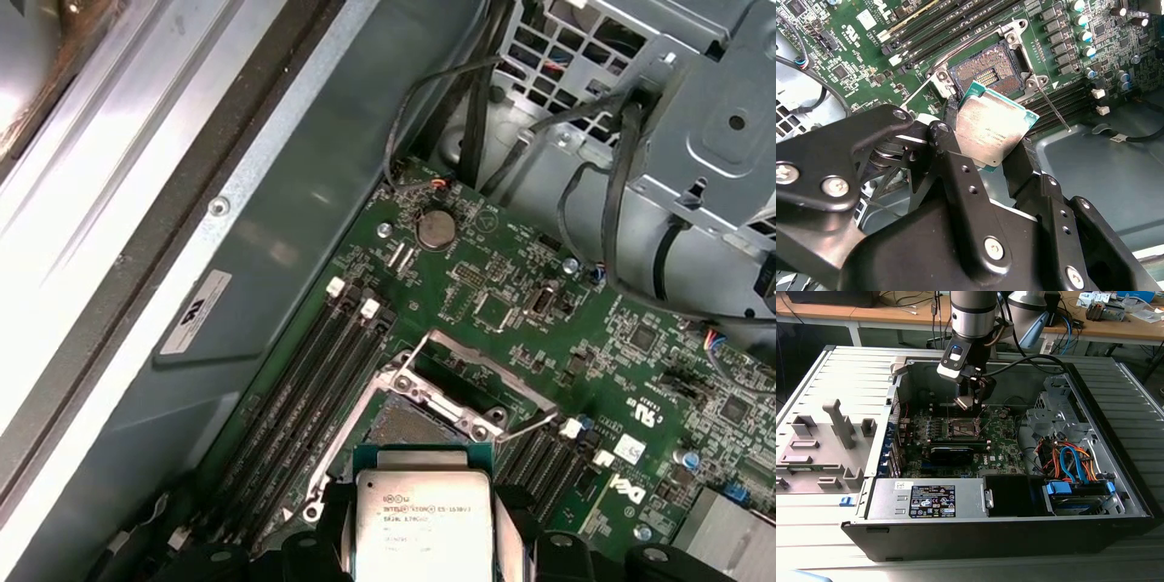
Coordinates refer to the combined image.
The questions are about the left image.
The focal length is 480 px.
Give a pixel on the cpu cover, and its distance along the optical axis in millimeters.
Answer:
(471, 356), 250 millimeters

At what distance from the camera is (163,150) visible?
11.40 inches

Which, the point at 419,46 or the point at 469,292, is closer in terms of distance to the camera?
the point at 419,46

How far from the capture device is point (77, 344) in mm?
108

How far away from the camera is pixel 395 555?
0.463ft

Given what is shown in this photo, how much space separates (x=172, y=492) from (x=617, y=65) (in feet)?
0.970

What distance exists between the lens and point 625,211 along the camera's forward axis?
26.6cm

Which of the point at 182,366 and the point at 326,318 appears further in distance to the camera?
the point at 326,318

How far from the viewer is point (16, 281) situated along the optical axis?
0.939ft

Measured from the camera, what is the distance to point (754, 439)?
0.244 meters

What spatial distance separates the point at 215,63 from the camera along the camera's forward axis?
0.960 ft

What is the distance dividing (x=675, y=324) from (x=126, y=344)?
25.4 centimetres

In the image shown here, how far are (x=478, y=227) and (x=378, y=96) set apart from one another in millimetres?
97

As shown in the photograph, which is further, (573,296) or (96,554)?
(573,296)

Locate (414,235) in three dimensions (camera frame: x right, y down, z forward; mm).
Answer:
(14, -34, 259)

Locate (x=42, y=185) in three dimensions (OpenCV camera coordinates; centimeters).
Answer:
(-21.2, -6.8, 29.0)

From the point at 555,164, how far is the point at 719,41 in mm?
102

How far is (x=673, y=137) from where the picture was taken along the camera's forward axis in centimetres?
17.5
